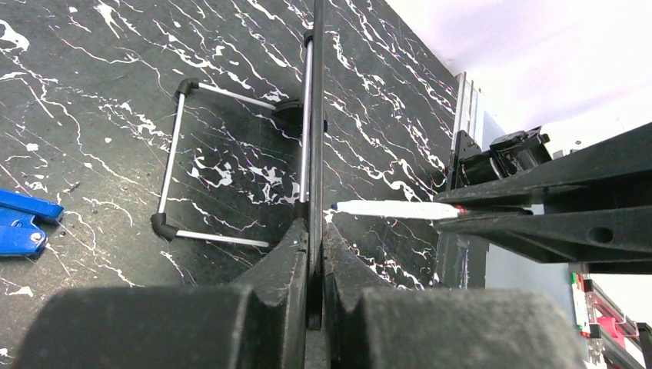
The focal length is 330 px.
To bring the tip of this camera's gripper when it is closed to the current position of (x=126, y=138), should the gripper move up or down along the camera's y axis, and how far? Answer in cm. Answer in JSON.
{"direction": "up", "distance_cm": 6.0}

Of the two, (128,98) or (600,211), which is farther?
(128,98)

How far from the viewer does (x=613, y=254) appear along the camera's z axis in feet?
0.549

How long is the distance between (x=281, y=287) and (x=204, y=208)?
0.813 ft

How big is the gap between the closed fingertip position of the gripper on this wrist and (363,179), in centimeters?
30.0

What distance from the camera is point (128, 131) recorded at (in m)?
0.284

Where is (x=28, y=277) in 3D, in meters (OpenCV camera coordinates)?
(-0.192, 0.059, 0.217)

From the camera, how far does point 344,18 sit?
54.1cm

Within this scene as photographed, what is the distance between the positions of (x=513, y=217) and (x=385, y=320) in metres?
0.179

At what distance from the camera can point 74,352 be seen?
29 millimetres

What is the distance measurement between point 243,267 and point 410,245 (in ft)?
0.808

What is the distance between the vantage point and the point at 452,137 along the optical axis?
631mm

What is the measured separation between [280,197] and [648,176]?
0.923ft

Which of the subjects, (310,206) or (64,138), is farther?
(64,138)

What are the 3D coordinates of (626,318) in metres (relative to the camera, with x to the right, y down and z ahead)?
(0.739, 0.316, 0.792)

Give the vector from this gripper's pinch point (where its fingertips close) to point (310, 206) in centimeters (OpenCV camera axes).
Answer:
(-0.1, -1.0, -1.9)

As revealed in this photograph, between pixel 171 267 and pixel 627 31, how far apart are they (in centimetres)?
83.6

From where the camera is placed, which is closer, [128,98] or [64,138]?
[64,138]

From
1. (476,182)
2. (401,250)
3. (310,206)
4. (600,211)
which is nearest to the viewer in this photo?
(310,206)

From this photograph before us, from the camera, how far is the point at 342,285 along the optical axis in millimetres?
75

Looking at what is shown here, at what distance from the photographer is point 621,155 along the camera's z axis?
0.506 feet

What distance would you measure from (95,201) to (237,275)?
12.8cm

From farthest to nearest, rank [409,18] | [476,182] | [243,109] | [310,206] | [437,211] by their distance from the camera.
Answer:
1. [409,18]
2. [476,182]
3. [243,109]
4. [437,211]
5. [310,206]

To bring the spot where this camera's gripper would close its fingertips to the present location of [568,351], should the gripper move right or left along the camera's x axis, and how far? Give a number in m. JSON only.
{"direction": "right", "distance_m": 0.025}

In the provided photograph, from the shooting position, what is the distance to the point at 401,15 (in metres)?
0.684

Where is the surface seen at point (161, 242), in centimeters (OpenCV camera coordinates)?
(-13.0, 4.5, 27.2)

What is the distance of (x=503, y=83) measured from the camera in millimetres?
749
